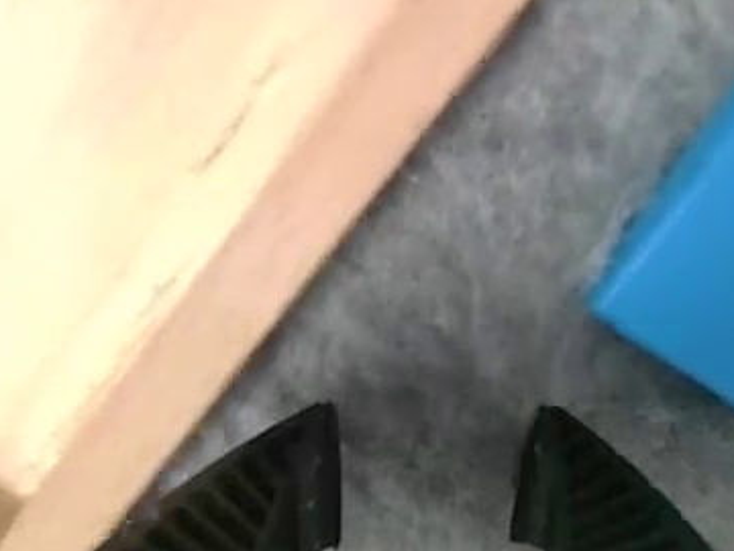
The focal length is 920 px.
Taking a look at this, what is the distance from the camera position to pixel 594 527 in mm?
97

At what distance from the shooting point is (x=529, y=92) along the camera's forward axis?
107 mm

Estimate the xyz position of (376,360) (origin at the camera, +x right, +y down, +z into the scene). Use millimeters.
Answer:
(1, 11, 118)

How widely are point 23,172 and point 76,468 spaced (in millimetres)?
36

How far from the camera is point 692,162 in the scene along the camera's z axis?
0.339 feet

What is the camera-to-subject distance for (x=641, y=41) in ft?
0.345

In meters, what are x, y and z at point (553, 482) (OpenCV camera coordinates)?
(0.021, 0.024, 0.105)

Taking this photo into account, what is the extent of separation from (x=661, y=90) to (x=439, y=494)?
5.9 centimetres

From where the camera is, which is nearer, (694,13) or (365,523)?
(694,13)

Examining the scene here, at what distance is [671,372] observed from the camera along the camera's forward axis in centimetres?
11.8

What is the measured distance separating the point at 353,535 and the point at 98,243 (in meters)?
0.051

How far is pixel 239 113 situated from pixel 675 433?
7.0 centimetres

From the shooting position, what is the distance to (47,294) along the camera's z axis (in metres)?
0.113

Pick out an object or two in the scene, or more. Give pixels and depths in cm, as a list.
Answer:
- light blue triangle [724, 282]: 10.5 cm

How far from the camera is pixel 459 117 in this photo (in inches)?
4.25

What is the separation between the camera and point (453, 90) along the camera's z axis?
97 mm
